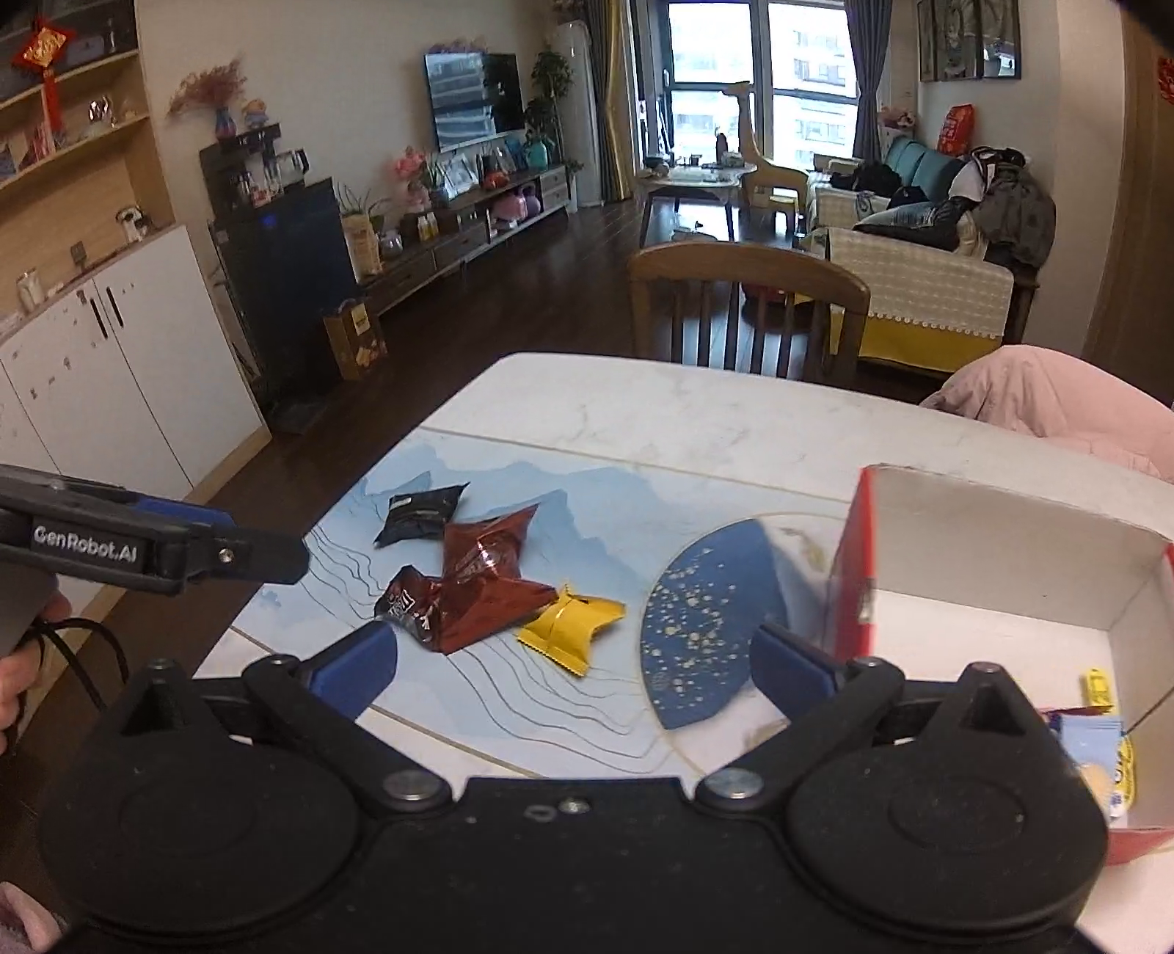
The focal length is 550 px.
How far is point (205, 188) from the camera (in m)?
1.626
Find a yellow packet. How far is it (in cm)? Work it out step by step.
Location: (573, 624)
Opposite edges: (547, 658), (589, 597)
Apparent span = √((589 - 547)² + (658 - 597)²) = 74 px
Actual span ≈ 5.0 cm
Depth = focal length · actual span / apparent span = 550 · 5.0 / 74 = 37.2 cm
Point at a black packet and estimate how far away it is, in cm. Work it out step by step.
Location: (423, 514)
Opposite edges: (417, 492), (425, 539)
Apparent span = √((425 - 417)² + (539 - 492)²) = 48 px
Actual span ≈ 4.0 cm
Depth = focal length · actual span / apparent span = 550 · 4.0 / 48 = 45.8 cm
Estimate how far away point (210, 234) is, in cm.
168.5
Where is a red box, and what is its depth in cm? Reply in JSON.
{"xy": [984, 558], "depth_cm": 30.5}
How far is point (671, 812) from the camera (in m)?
0.052
